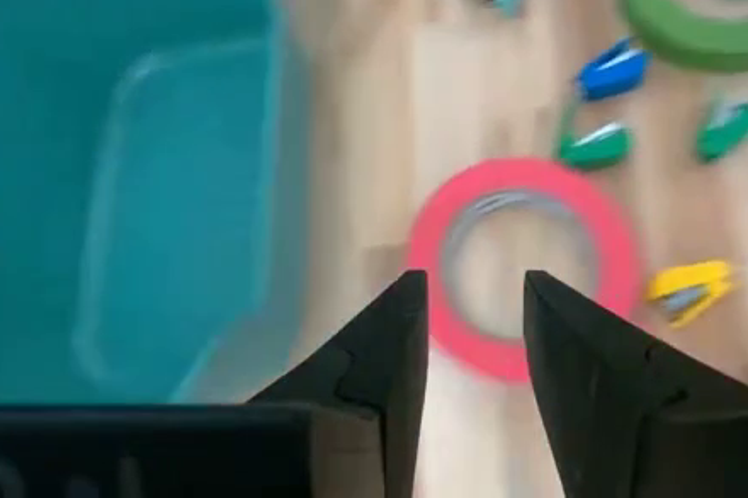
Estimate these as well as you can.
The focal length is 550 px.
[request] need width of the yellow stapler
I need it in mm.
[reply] 25 mm
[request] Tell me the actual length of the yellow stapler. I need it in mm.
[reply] 37 mm
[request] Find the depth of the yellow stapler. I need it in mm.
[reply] 273 mm
